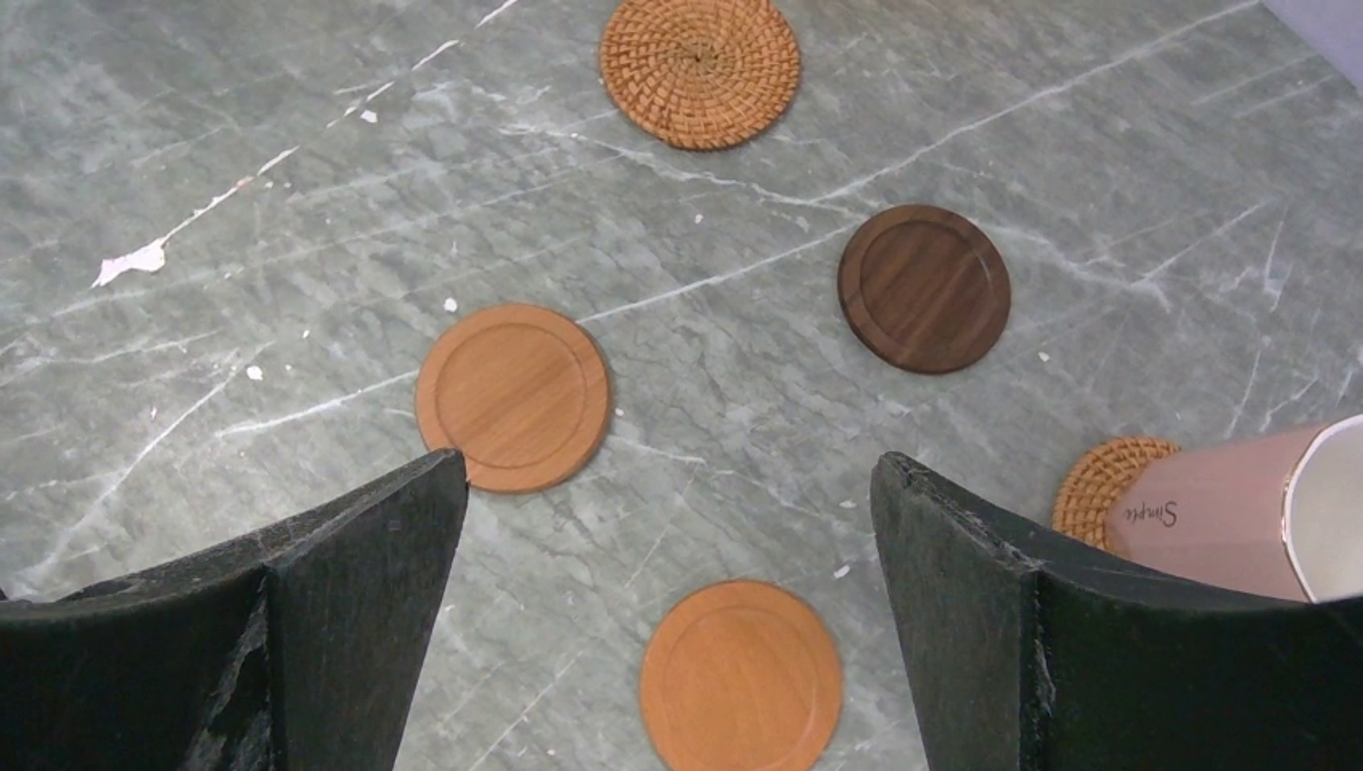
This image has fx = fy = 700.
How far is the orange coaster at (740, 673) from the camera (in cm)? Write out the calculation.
Real size ≈ 8.9 cm
Opposite edges: (640, 675), (839, 675)
Apparent size = 839 - 640 = 199 px
Depth = focal length * real size / apparent size = 700 * 8.9 / 199 = 31.3 cm
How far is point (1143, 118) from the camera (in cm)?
39.2
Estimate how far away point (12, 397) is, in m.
0.314
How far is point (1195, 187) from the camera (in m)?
0.385
